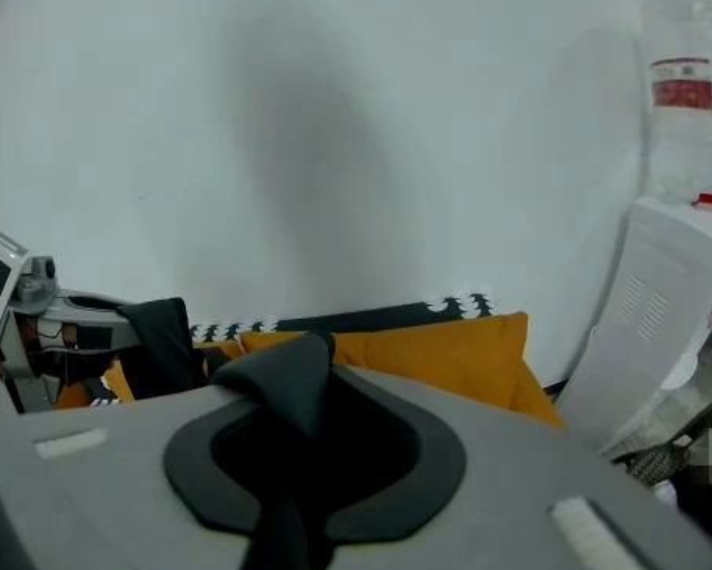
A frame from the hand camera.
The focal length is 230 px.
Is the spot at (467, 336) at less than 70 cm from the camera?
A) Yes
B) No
A

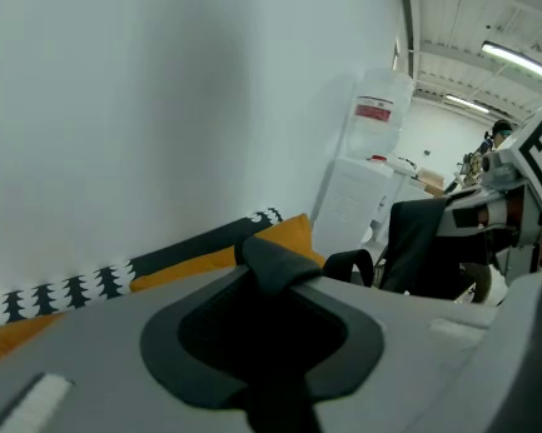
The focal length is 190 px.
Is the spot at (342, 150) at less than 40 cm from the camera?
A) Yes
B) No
B

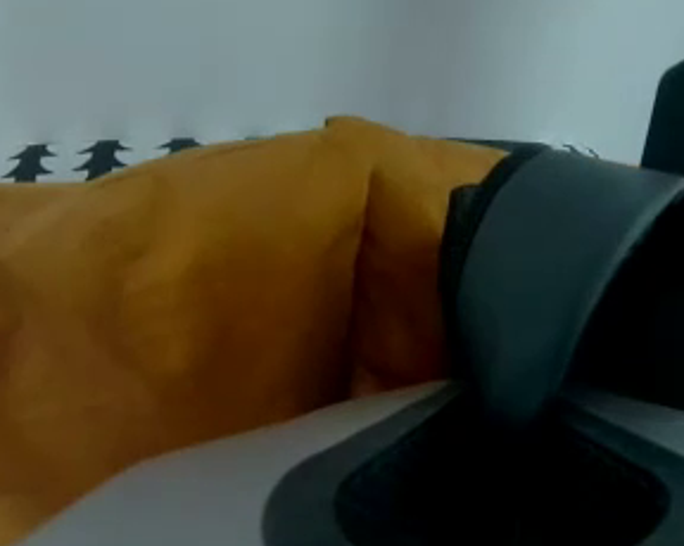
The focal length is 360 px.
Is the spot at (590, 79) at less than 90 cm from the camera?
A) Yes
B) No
A

